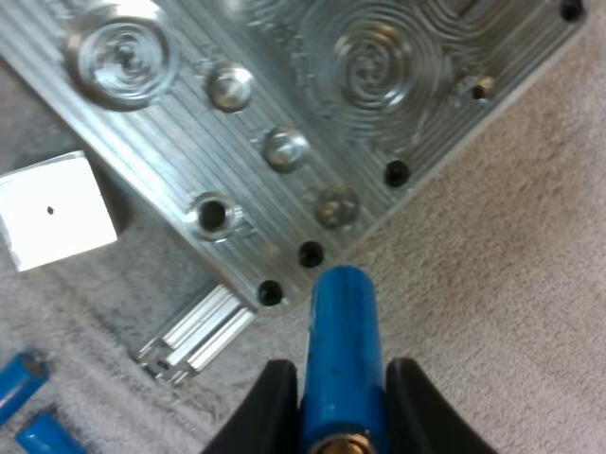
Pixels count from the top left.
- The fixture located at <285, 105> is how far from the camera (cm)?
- 21.8 centimetres.
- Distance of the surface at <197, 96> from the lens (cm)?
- 21.2 centimetres.
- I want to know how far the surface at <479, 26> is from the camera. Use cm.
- 22.6 centimetres.
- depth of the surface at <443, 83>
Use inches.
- 8.9 inches.
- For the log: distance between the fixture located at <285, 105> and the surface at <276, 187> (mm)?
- 31 millimetres.
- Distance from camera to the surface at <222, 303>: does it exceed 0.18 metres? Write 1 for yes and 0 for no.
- 1
